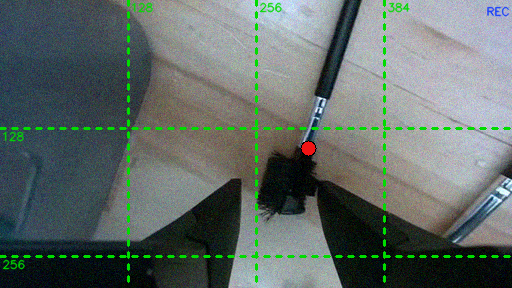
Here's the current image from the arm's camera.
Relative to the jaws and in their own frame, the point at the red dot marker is 0.010 m right, 0.018 m up and 0.001 m forward.
